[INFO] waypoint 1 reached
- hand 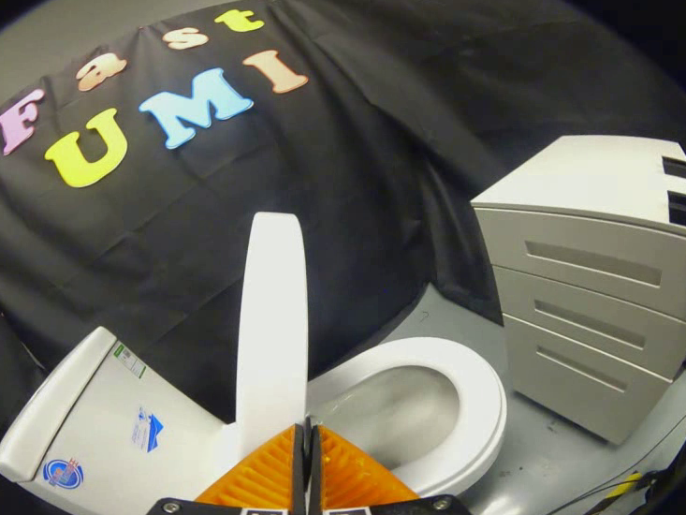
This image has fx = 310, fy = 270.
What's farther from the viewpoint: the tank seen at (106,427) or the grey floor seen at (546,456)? That's the grey floor.
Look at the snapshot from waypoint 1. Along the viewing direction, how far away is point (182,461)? Depth: 28.2 cm.
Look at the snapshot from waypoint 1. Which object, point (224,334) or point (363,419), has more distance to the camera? Point (224,334) lies farther out.
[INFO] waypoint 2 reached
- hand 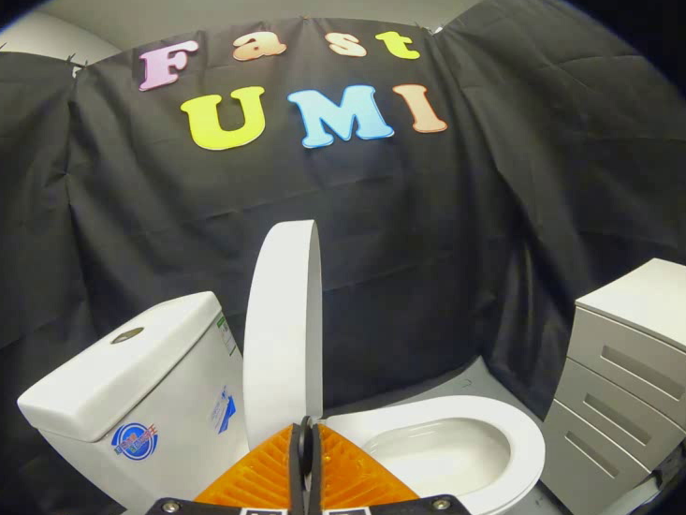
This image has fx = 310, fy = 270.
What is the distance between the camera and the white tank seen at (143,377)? Looks like 21.2 cm.
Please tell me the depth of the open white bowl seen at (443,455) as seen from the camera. Approximately 40.3 cm.
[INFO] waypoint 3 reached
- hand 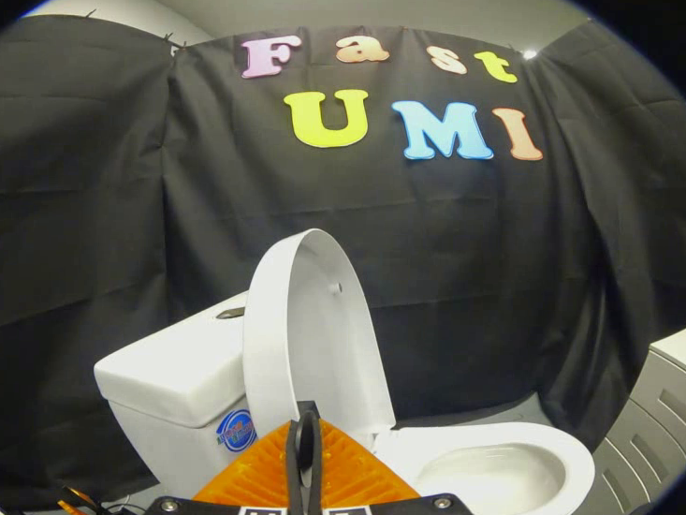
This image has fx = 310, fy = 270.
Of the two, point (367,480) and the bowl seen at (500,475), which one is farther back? The bowl seen at (500,475) is more distant.
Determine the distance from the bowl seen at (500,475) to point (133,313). Roughly 101.1 cm.
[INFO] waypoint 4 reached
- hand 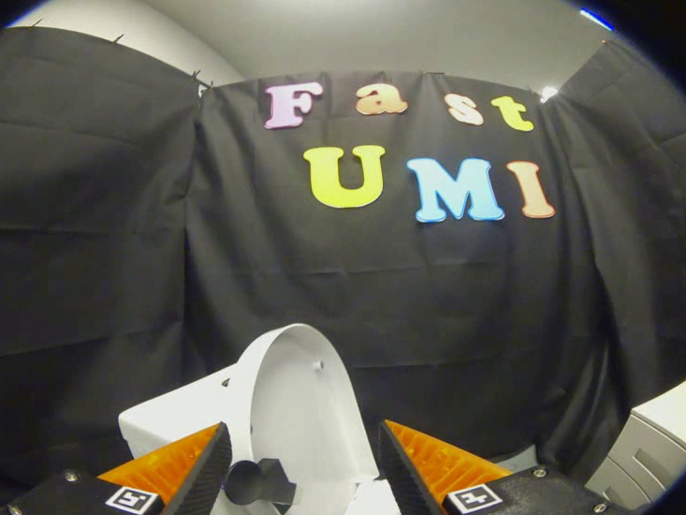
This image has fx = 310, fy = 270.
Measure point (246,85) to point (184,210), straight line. roughly 86.1 cm
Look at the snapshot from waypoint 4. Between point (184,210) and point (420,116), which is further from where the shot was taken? Point (420,116) is the more distant one.
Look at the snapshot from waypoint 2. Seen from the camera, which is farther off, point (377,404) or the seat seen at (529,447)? I'd go with point (377,404).
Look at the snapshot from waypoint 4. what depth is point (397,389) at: Around 95.8 cm.
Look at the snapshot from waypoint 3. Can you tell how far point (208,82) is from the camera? It's 97.8 cm away.
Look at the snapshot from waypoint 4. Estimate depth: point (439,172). About 115.1 cm from the camera.
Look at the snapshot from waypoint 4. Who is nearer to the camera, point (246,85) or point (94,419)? Point (94,419), I think.
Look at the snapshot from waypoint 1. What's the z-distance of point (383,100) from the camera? Depth: 98.2 cm.
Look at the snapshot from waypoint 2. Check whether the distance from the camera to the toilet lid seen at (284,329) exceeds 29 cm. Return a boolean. false
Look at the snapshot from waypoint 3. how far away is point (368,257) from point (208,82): It's about 104.2 cm.
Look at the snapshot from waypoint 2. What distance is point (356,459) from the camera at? 9.3 cm, roughly.
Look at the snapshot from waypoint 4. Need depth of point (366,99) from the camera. 127.1 cm.
